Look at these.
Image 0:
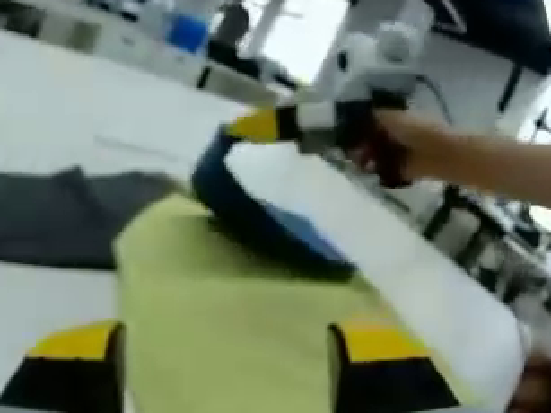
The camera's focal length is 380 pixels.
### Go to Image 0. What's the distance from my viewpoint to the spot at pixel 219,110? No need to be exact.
~108 cm

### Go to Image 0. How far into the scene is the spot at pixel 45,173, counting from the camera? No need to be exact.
~34 cm

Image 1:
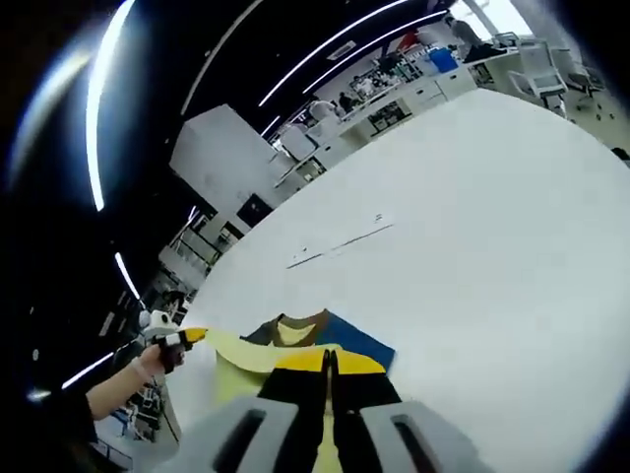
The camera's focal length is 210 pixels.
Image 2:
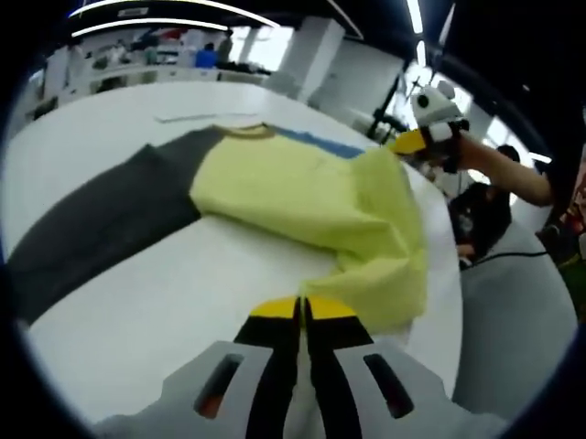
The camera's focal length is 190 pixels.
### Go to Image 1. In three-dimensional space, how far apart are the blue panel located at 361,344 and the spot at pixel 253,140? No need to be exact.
~349 cm

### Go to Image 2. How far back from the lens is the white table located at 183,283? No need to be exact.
~11 cm

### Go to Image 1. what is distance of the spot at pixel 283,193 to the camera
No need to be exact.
~289 cm

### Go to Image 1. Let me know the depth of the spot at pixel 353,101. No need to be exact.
~437 cm

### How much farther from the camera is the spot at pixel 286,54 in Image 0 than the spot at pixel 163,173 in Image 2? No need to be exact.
526 cm

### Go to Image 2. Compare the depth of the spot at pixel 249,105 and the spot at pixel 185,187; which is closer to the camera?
The spot at pixel 185,187

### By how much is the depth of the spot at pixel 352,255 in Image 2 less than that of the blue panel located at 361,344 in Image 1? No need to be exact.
4 cm

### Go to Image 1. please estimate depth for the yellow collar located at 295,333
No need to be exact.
~30 cm

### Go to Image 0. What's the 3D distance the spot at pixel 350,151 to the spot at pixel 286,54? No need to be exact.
~553 cm

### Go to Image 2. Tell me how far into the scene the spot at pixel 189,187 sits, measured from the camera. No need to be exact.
~17 cm

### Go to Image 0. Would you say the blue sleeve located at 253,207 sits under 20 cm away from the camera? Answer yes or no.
No

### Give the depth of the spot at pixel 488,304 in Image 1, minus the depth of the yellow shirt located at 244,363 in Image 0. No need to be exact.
-13 cm

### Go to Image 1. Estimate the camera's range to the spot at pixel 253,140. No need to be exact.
~287 cm

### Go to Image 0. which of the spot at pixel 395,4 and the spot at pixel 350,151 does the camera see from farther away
The spot at pixel 395,4

